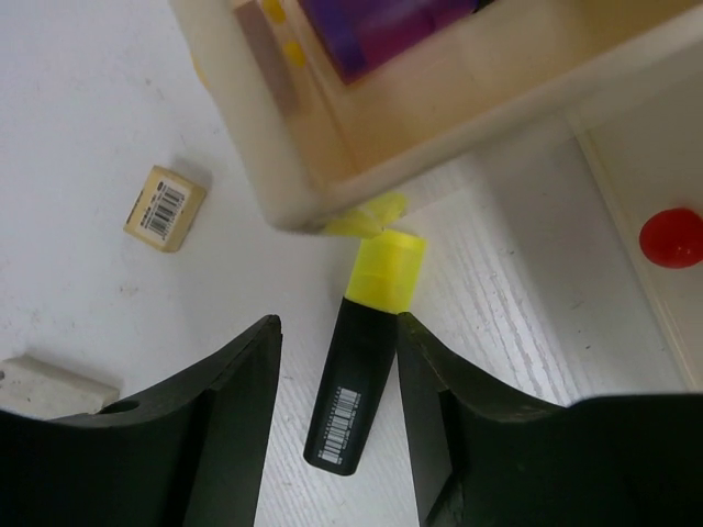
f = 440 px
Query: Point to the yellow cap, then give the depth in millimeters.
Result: (x=386, y=271), 173 millimeters
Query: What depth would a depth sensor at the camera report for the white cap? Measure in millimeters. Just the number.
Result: not in view
